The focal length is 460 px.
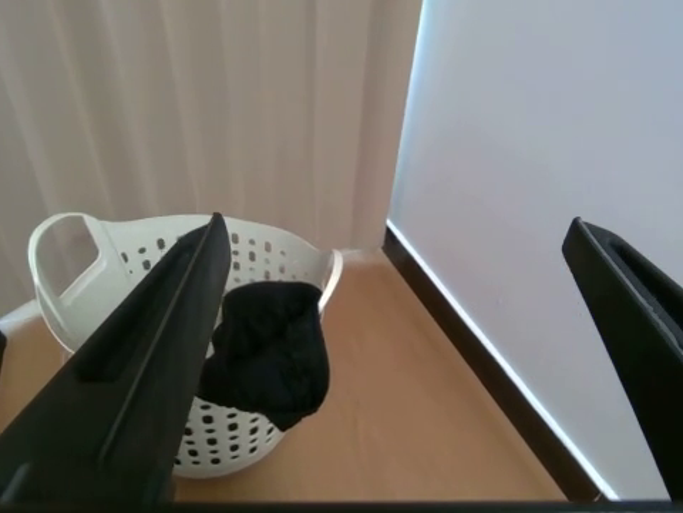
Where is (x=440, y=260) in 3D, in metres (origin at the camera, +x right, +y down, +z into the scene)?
(0.247, 0.009, 1.133)

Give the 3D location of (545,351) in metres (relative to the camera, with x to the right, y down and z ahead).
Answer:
(0.381, 0.176, 0.836)

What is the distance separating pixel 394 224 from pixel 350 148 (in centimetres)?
27.8

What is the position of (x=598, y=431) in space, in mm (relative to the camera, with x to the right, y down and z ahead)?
(432, 293, 745)

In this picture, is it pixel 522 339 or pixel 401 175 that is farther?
pixel 401 175

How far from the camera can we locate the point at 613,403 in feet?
2.318

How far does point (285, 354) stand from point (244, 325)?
0.106m

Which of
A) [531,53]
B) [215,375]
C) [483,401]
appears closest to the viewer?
[215,375]

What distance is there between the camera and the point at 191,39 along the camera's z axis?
0.874 metres

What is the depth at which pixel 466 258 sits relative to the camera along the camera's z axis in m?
1.031

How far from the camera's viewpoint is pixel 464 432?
3.040 feet

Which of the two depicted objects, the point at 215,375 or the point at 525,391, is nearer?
the point at 215,375

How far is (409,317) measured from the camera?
1198mm

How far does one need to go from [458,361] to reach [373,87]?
0.677 meters

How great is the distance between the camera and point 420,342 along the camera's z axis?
1.123 m

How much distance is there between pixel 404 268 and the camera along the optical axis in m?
1.310

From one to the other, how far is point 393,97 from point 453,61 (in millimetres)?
187

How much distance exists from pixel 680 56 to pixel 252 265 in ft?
2.550

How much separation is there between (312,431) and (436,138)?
2.273ft

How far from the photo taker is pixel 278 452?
876 mm

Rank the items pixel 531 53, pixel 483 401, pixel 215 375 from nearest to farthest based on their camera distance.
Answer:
pixel 215 375 → pixel 531 53 → pixel 483 401

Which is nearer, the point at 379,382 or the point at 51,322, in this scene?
the point at 51,322

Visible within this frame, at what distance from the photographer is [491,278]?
0.951 metres
